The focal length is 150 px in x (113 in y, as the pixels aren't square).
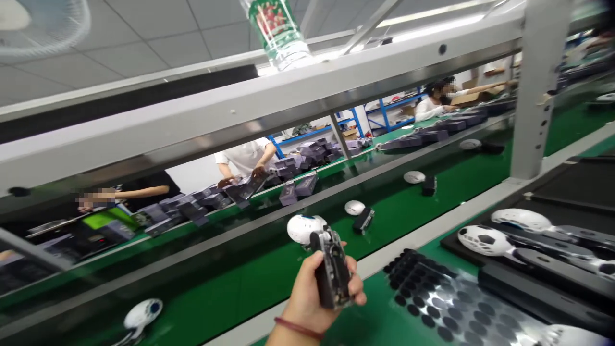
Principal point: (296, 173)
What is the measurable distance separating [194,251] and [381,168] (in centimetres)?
103.1

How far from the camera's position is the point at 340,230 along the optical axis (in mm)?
463

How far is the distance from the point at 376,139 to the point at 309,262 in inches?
63.32

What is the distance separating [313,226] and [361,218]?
10.26 inches

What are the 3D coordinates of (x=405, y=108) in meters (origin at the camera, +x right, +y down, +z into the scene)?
(2.827, -2.248, 3.937)

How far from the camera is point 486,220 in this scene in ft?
1.072

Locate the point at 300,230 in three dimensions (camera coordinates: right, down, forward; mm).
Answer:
(5, 127, 253)

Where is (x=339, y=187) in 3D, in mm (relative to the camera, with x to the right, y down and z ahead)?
(225, 102, 818)

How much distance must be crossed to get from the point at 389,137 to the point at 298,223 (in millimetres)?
1637

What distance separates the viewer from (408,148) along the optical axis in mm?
1085

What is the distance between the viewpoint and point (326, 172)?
1150 mm

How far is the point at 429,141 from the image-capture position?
98.8cm

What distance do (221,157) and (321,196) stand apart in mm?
896

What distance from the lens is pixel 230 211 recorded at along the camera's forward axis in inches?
39.62

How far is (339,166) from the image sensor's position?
50.72 inches

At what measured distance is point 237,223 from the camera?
1085 millimetres

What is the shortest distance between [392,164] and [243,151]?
104.4cm

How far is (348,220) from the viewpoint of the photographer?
484mm
